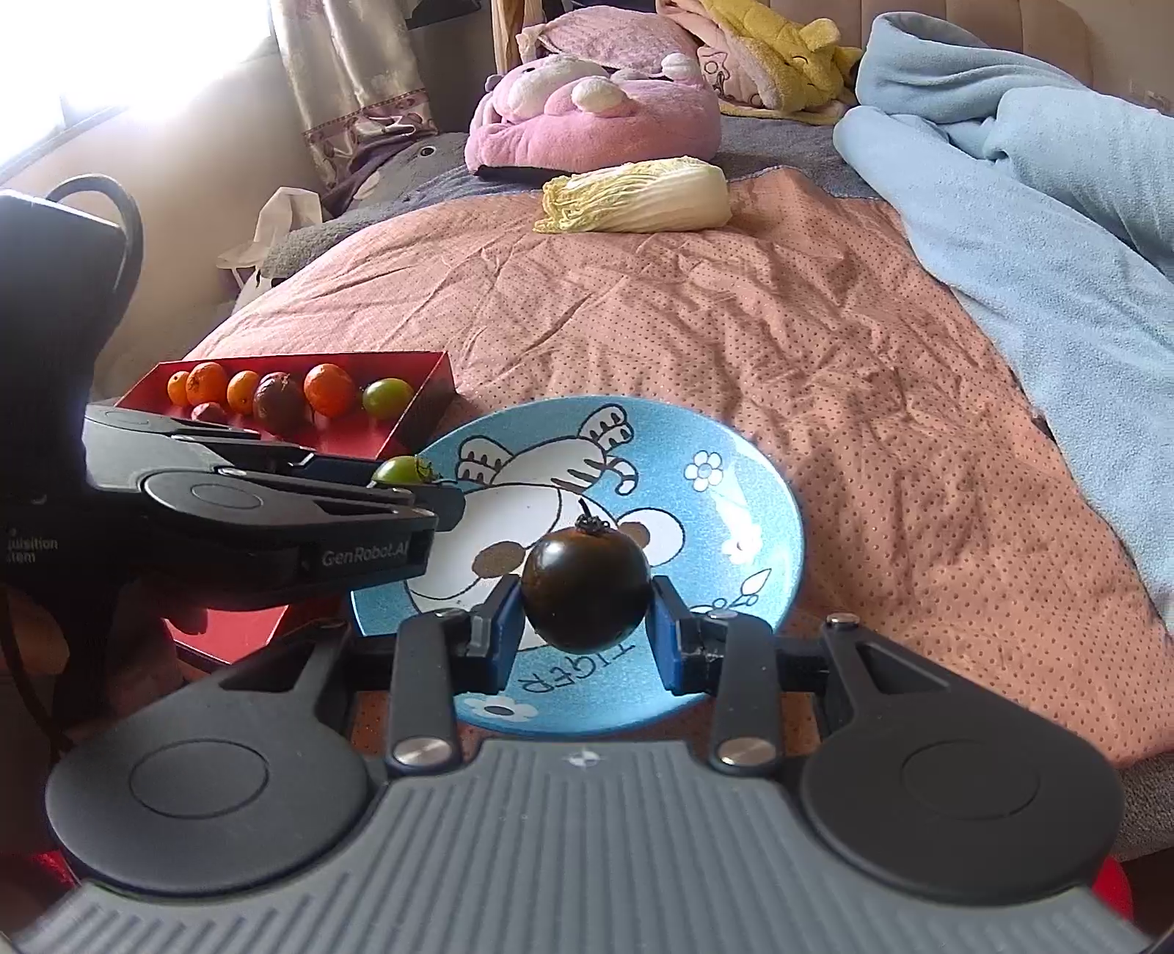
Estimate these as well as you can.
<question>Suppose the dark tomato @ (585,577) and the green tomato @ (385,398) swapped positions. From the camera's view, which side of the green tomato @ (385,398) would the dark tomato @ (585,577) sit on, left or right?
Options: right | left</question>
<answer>left</answer>
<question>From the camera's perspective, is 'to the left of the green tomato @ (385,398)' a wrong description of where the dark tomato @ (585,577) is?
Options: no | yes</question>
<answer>yes</answer>
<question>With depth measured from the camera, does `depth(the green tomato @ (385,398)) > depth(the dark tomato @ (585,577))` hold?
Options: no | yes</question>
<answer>yes</answer>
